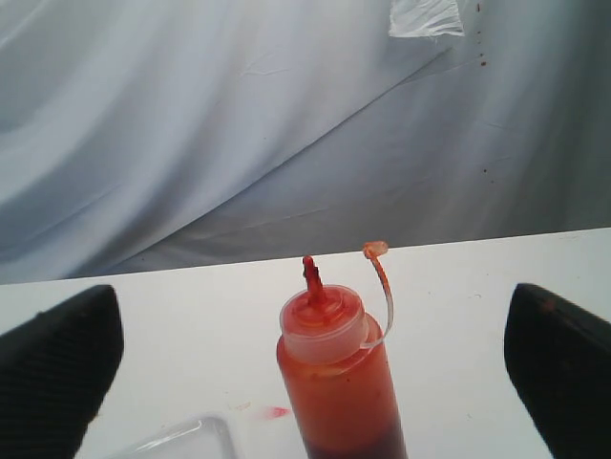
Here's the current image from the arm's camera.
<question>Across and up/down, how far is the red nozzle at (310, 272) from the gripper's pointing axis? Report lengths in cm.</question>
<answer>0.4 centimeters right, 6.2 centimeters down.</answer>
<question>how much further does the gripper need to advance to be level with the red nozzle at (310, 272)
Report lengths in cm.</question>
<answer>Approximately 15.6 centimeters.</answer>
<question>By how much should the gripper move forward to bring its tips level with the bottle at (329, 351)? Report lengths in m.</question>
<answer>Approximately 0.132 meters.</answer>
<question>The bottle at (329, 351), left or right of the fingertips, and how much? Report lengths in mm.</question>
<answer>14 millimeters right.</answer>
